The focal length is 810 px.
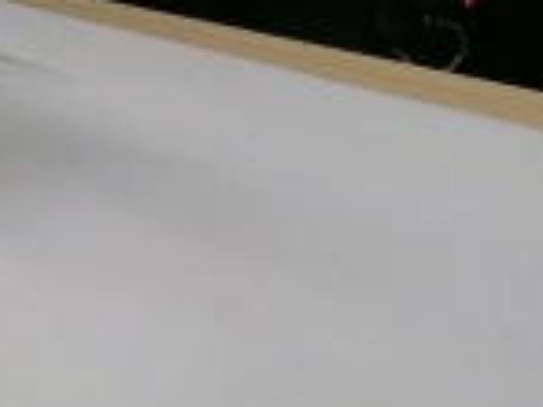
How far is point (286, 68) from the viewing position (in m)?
0.501

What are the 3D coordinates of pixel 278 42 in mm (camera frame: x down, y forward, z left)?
(-117, 596, -4)

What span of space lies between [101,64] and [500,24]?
1314mm

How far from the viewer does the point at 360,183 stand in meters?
0.371

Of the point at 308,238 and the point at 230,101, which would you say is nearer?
the point at 308,238

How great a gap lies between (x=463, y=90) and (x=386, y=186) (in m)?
0.171

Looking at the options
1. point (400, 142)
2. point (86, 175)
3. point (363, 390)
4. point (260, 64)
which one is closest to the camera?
point (363, 390)

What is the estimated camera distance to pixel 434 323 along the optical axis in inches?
11.22

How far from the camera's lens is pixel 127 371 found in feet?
0.840

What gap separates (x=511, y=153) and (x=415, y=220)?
80 millimetres

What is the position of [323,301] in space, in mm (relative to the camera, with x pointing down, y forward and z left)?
(35, 294, -17)

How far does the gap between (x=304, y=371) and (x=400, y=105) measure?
22.3 centimetres

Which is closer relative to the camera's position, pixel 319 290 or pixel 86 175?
pixel 319 290

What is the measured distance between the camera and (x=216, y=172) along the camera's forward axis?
0.378 meters

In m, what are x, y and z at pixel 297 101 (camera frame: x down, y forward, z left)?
(-0.056, 0.454, -0.013)

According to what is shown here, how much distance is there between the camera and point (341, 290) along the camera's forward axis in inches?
11.80

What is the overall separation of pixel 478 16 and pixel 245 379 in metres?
1.608

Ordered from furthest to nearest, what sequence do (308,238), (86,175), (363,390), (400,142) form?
(400,142), (86,175), (308,238), (363,390)

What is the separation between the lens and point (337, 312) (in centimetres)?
28.8

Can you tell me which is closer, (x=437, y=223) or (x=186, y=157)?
(x=437, y=223)

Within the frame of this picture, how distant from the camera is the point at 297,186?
1.206 feet

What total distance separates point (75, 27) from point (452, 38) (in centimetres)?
128.5

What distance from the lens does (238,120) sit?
43.3 centimetres
